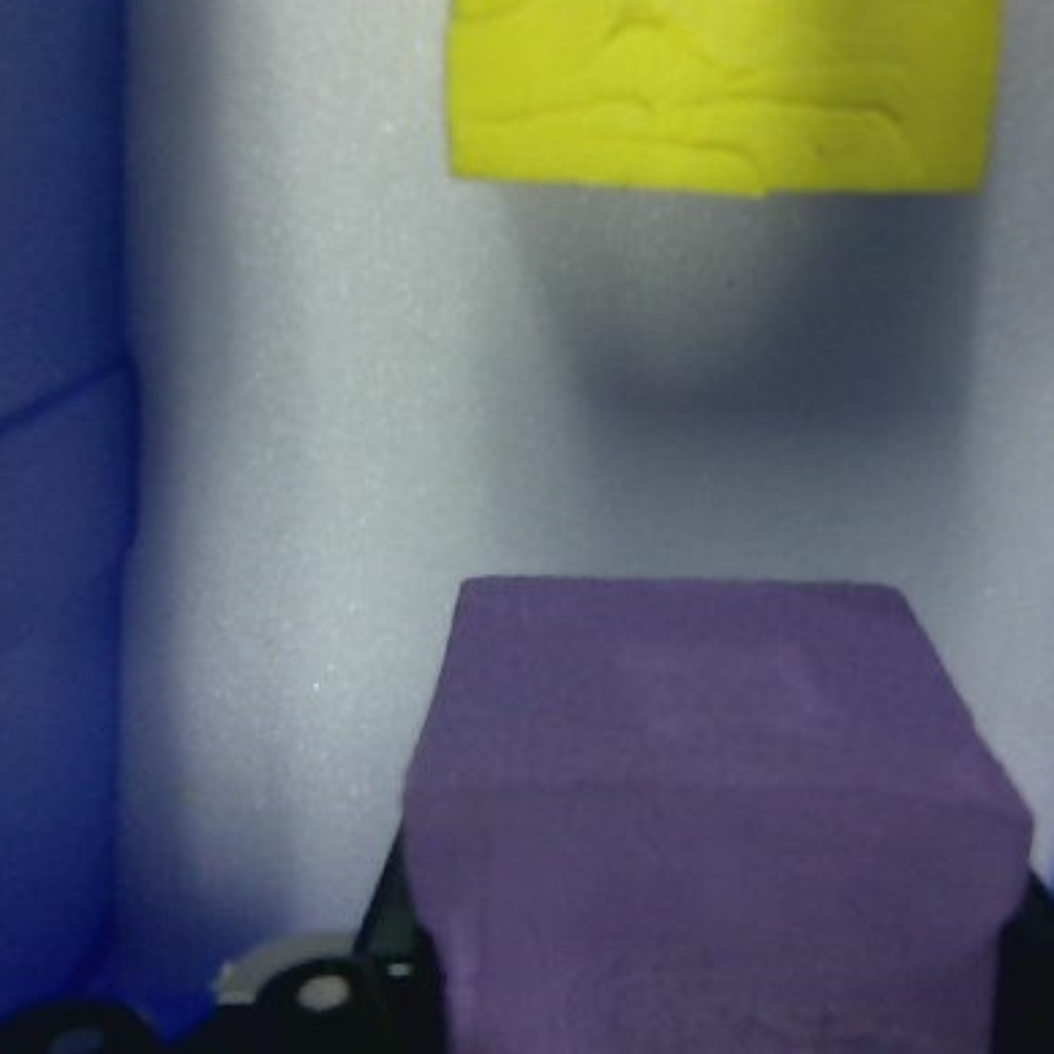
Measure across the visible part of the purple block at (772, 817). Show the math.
True size ≈ 5.8 cm
Opposite edges: (404, 817), (1028, 817)
Apparent size = 1028 - 404 = 624 px
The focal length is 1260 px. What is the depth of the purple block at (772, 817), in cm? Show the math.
Depth = focal length × true size / apparent size = 1260 × 5.8 / 624 = 11.7 cm
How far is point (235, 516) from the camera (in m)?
0.204
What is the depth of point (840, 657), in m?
0.142
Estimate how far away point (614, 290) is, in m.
0.194
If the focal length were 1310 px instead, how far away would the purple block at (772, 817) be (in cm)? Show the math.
Depth = focal length × true size / apparent size = 1310 × 5.8 / 624 = 12.2 cm
